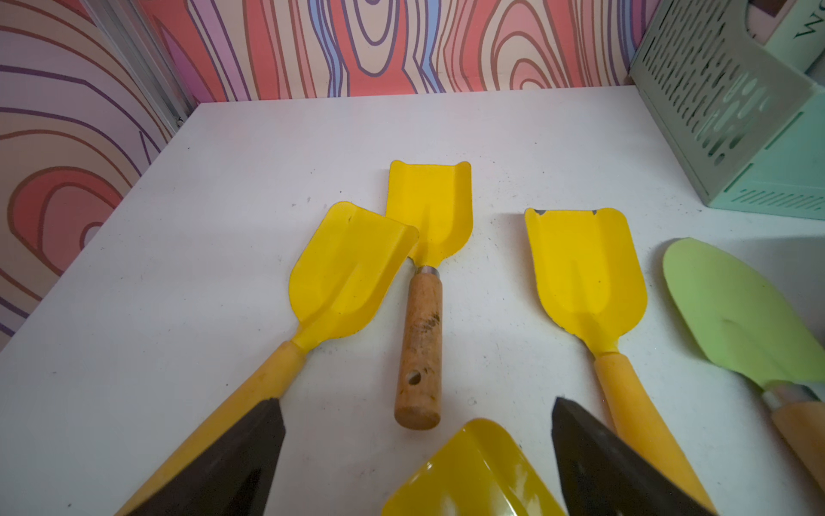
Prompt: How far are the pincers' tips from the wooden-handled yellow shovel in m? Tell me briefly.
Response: 0.087 meters, roughly.

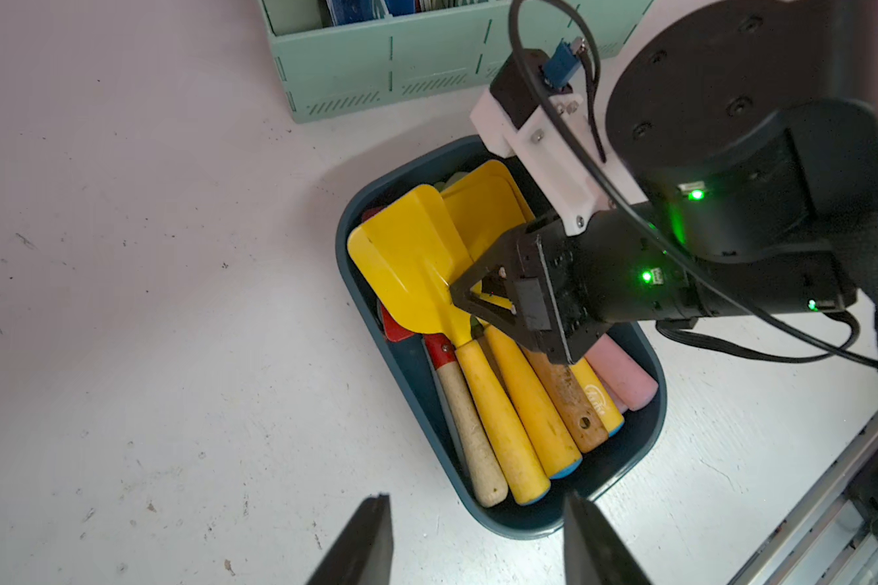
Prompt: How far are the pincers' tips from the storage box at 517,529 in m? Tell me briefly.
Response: 0.200 meters, roughly.

